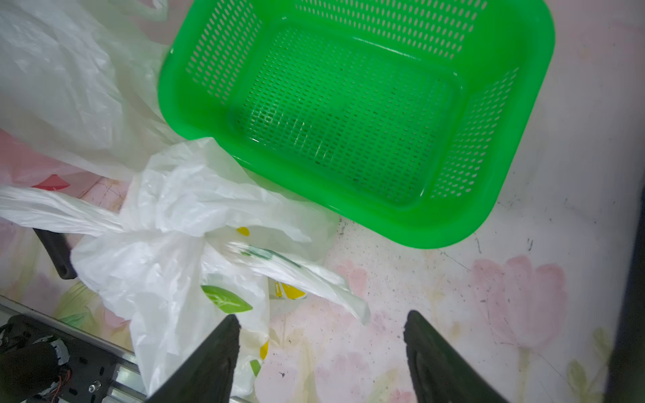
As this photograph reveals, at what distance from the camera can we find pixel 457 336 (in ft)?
0.896

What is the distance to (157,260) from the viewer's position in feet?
0.535

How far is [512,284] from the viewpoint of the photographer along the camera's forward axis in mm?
271

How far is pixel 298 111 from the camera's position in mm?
332

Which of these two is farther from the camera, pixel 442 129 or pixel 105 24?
pixel 442 129

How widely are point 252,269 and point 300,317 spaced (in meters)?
0.167

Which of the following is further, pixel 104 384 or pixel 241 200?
pixel 104 384

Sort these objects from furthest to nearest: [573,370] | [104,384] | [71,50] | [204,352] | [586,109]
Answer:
[104,384], [586,109], [573,370], [71,50], [204,352]

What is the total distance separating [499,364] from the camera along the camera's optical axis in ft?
0.863

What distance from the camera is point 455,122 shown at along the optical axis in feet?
0.960

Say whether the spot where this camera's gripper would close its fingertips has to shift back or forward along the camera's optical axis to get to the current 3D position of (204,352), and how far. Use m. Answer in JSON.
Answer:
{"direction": "back", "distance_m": 0.023}

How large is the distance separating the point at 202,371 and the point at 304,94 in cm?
32.8

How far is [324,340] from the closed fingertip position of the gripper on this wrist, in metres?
0.235

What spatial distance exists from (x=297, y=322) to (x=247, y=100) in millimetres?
310

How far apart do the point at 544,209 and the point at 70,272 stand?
0.669 m

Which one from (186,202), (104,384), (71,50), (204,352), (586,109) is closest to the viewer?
(204,352)

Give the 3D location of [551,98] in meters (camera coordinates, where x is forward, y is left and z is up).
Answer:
(0.289, -0.299, 0.118)

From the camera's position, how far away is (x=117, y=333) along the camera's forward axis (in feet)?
1.102

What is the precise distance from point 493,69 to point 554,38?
0.054 metres

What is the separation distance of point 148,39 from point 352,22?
0.832 feet

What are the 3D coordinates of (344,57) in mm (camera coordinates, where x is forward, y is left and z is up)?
(332, -37, 192)

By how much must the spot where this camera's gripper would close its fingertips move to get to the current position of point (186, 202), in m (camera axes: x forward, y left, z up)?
(0.062, 0.093, 0.047)

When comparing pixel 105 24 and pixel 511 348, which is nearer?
pixel 105 24

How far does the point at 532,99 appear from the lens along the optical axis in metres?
0.201

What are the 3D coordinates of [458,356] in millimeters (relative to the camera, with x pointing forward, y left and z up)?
(69, -43, -46)

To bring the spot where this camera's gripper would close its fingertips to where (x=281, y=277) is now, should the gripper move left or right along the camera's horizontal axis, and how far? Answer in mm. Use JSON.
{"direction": "left", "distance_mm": 29}

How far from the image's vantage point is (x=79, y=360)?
1.074 feet
